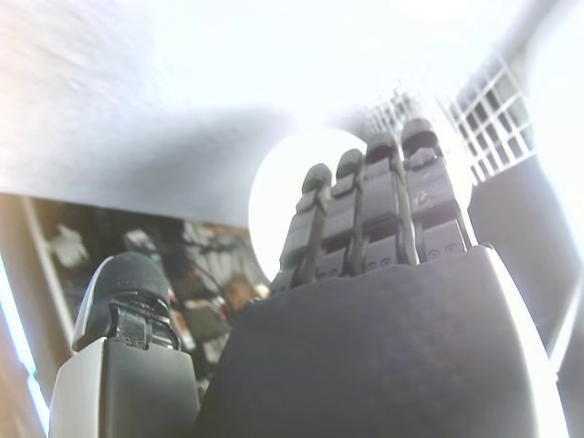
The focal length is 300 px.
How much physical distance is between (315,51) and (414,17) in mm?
108

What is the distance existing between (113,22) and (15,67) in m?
0.060

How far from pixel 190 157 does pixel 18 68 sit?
0.179 m

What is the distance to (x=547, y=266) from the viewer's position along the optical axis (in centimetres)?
63.2

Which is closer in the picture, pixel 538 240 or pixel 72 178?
pixel 72 178

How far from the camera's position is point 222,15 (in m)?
0.193

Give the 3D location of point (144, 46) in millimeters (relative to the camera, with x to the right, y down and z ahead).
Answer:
(-107, -118, 190)

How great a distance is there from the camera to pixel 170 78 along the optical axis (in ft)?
0.733

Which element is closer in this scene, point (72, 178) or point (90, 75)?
point (90, 75)

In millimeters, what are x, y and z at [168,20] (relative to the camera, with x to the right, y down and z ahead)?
(-87, -128, 180)

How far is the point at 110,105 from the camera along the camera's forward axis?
22.2cm

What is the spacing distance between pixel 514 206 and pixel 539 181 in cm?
7.0

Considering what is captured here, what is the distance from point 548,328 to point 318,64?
2.247 ft

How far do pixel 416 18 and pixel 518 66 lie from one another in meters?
0.341

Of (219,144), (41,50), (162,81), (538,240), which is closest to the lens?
(41,50)

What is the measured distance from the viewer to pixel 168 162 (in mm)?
333

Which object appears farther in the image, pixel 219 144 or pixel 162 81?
pixel 219 144

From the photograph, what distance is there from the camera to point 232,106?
286mm

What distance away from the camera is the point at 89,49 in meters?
0.175

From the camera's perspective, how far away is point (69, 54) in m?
0.171

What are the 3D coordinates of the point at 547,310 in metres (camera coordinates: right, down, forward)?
(0.494, 0.164, 0.624)

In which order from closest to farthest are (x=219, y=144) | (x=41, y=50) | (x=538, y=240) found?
(x=41, y=50) → (x=219, y=144) → (x=538, y=240)

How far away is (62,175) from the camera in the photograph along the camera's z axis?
272mm
